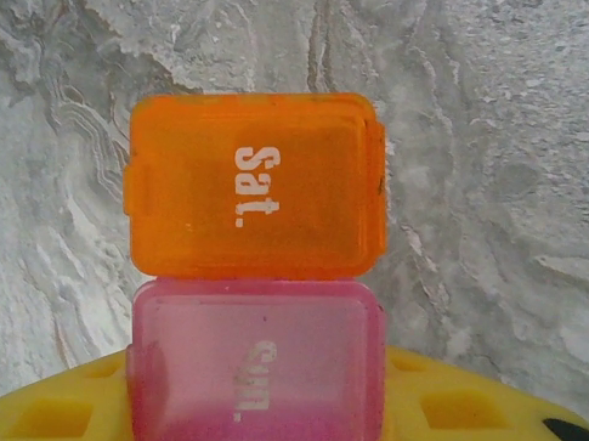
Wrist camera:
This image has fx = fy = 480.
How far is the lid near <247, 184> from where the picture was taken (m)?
0.073 metres.
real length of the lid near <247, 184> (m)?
0.040 metres.
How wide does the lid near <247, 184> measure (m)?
0.028 metres.
